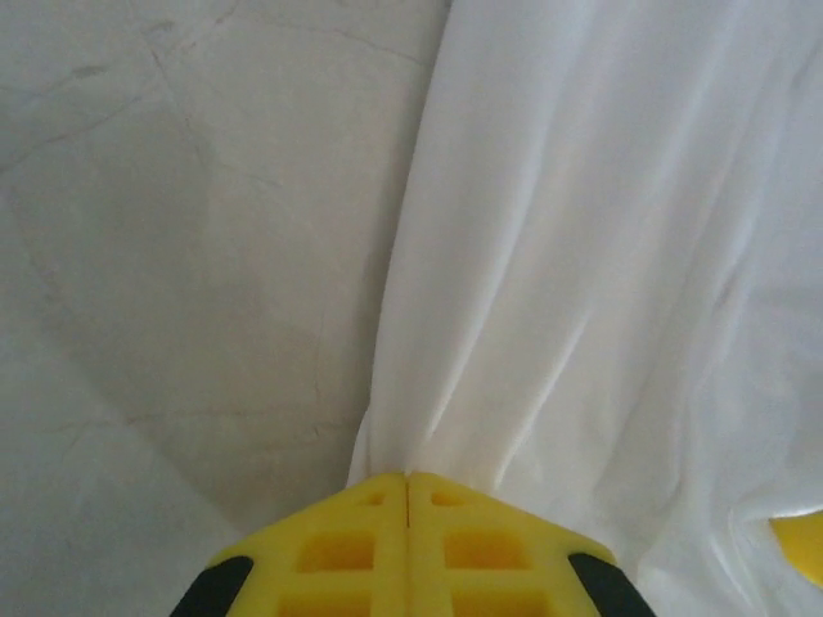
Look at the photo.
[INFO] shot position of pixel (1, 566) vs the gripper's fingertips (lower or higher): lower
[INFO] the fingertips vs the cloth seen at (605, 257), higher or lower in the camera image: lower
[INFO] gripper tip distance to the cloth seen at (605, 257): 0.075m
